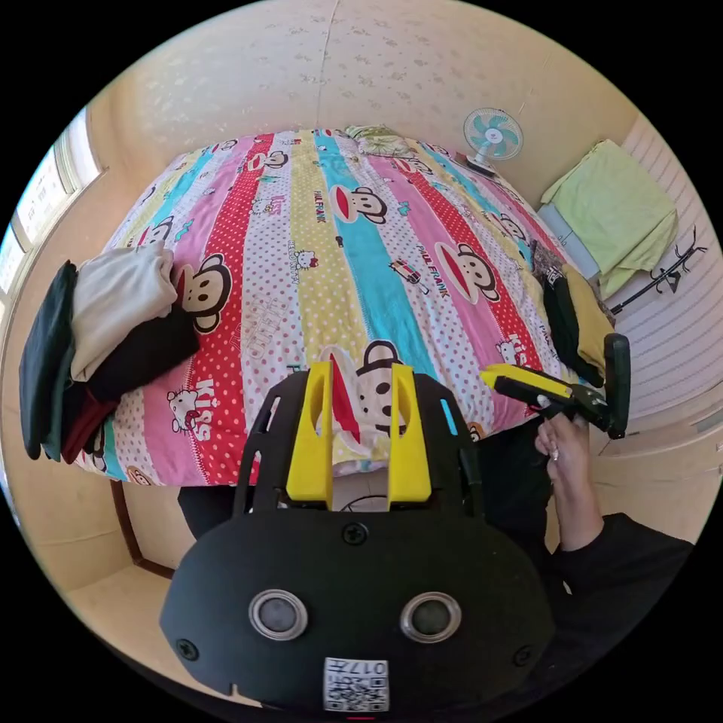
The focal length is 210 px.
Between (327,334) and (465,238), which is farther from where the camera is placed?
(465,238)

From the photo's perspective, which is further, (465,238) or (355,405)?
(465,238)

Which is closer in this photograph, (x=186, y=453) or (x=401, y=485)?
(x=401, y=485)

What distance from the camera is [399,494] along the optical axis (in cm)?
6.2

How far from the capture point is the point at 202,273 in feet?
1.129

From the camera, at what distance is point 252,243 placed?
37.7 cm

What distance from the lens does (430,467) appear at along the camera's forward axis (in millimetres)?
69

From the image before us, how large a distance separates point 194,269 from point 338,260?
32.5 centimetres

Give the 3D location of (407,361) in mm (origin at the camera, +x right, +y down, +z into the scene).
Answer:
(70, -12, 344)

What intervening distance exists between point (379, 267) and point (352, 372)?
23.2cm

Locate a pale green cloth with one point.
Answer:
(614,211)

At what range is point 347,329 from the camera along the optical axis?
34.7 centimetres

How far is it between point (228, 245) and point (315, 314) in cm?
28.9

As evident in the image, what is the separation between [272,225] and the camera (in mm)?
403

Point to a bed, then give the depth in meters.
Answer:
(361, 226), 0.443 meters

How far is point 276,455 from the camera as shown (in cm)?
7.0

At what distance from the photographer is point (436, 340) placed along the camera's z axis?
14.50 inches

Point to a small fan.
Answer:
(493, 135)

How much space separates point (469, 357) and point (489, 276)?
0.268 m

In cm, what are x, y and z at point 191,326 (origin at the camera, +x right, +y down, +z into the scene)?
(-30.1, -7.4, 29.1)
